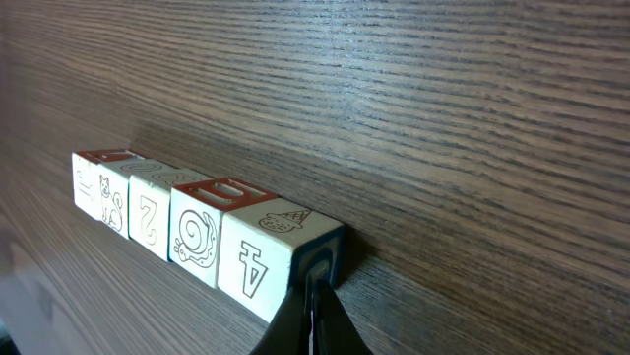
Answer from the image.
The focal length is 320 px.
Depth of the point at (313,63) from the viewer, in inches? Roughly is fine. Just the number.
4
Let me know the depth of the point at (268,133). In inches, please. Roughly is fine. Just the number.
5
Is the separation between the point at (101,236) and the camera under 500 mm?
Yes
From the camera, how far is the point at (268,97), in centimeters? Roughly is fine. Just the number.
13
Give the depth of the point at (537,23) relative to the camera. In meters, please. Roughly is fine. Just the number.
0.08
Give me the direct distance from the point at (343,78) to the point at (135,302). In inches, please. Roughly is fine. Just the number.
8
